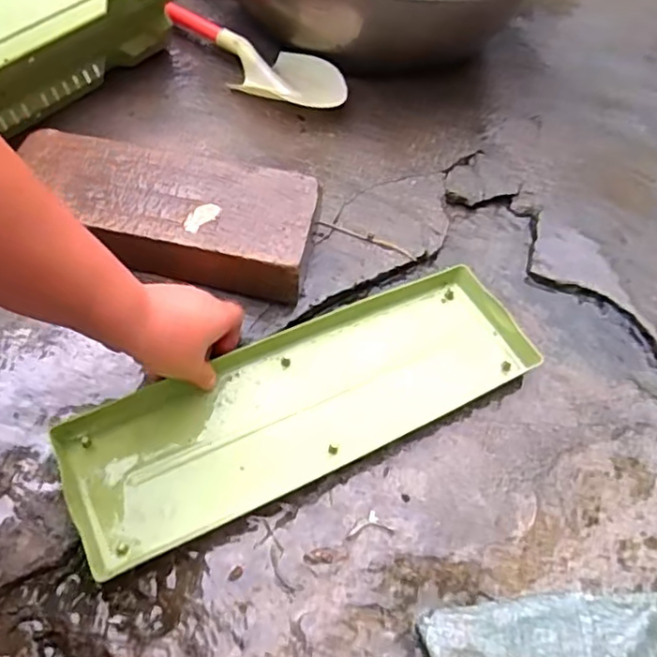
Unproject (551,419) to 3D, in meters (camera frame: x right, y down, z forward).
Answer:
(0.193, 0.079, 0.569)

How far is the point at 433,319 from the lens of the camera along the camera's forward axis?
0.612 meters

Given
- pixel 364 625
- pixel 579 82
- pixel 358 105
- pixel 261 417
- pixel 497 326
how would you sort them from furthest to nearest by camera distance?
pixel 579 82, pixel 358 105, pixel 497 326, pixel 261 417, pixel 364 625

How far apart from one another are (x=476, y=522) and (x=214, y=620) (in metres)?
0.217

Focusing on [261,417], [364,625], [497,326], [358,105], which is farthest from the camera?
[358,105]

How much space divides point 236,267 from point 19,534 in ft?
0.900

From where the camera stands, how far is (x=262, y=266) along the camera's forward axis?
531 mm

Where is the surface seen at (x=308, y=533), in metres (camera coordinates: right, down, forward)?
(-0.017, 0.159, 0.491)

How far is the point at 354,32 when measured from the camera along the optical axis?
69.1 cm

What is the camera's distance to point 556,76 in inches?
33.41

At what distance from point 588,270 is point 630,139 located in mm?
251

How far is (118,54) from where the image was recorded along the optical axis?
68.3 centimetres

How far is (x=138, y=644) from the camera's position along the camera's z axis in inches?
17.67

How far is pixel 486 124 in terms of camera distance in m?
0.755

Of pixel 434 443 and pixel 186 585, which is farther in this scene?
pixel 434 443

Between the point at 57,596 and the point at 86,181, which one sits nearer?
the point at 57,596

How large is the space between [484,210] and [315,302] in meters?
0.238

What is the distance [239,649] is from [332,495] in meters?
0.130

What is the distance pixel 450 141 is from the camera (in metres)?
0.732

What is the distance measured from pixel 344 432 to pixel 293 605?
0.140 meters

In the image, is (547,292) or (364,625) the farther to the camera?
(547,292)

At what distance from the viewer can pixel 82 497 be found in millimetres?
473

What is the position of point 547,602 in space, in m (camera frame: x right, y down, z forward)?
(0.158, 0.199, 0.481)
